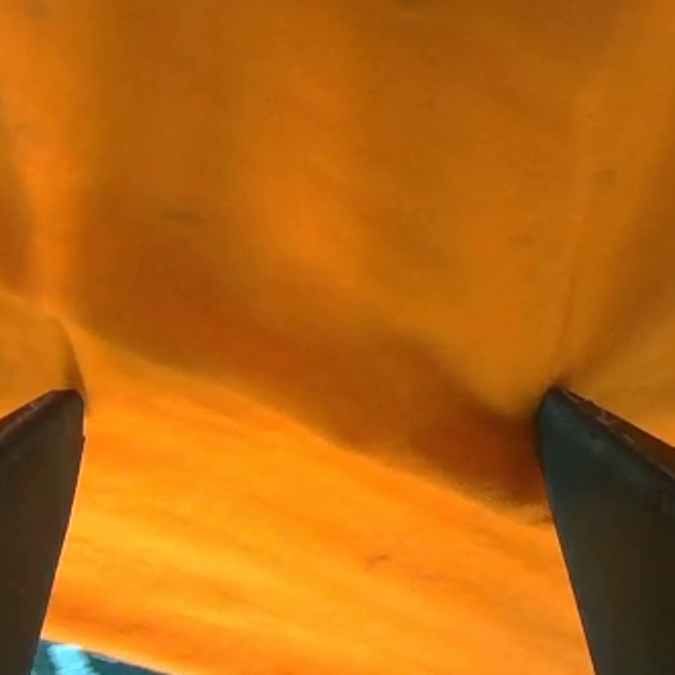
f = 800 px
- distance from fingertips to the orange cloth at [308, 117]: 0.06 meters
